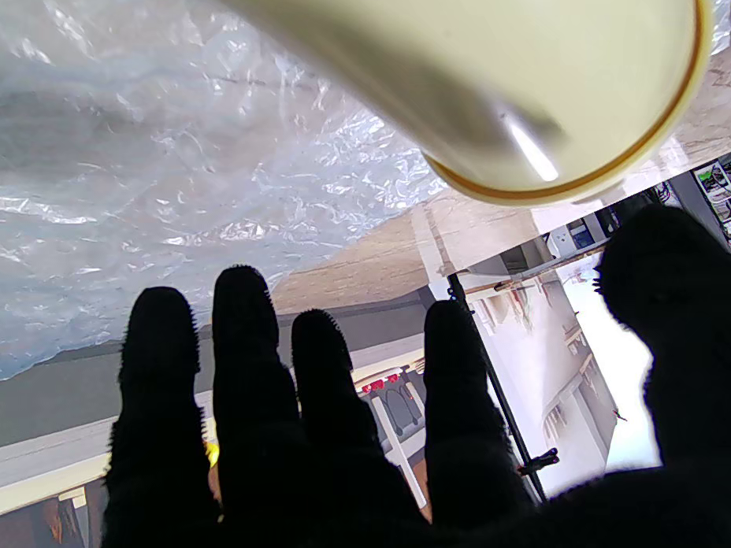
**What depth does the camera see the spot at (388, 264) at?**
58.3 cm.

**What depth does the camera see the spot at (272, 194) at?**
25.9 cm.

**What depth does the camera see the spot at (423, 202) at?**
37.8 cm.

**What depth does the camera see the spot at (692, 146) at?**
52.2 cm.

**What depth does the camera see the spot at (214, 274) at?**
36.6 cm.

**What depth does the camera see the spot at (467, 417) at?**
11.1 cm.

